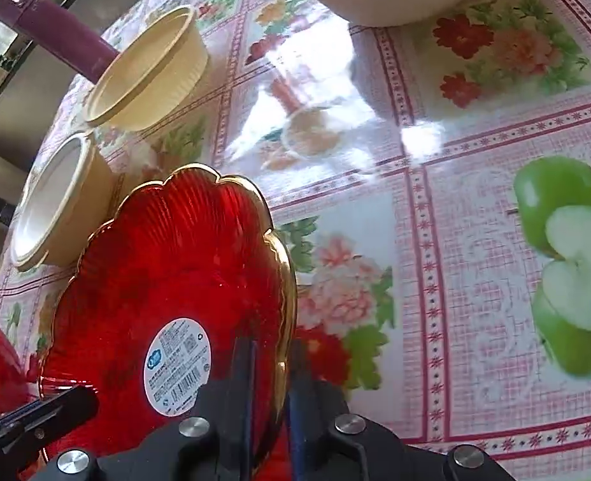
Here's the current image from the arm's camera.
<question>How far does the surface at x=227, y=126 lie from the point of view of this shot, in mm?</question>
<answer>It's about 263 mm away.</answer>
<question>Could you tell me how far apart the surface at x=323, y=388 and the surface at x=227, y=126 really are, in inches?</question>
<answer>Best guess: 8 in.</answer>
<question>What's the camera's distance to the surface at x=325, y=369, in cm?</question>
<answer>I'd estimate 15 cm.</answer>
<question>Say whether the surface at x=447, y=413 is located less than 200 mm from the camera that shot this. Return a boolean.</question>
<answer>true</answer>
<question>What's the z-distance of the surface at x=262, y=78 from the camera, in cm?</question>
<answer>The camera is 27 cm from the surface at x=262, y=78.</answer>
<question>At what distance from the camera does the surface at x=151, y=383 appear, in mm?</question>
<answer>Roughly 164 mm.</answer>
